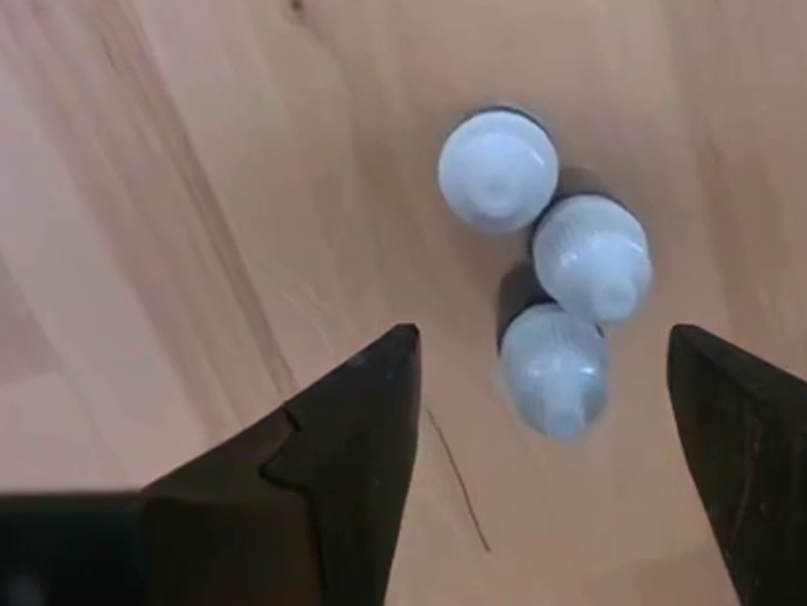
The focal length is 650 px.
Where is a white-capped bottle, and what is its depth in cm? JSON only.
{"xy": [554, 359], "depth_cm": 10.4}
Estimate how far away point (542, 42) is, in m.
0.120
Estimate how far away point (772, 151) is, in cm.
12.6
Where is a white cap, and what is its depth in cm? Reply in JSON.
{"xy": [497, 157], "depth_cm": 9.0}
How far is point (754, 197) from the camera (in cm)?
12.9
